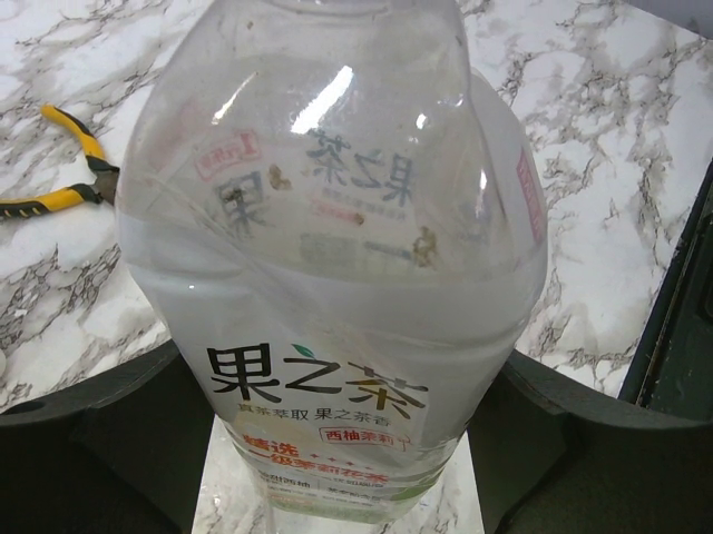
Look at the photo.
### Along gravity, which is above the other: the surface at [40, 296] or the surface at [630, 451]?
surface at [630, 451]

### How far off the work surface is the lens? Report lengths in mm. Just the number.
319

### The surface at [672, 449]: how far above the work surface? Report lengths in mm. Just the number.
270

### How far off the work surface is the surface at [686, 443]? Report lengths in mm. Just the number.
272

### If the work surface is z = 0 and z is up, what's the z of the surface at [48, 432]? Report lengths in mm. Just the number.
252

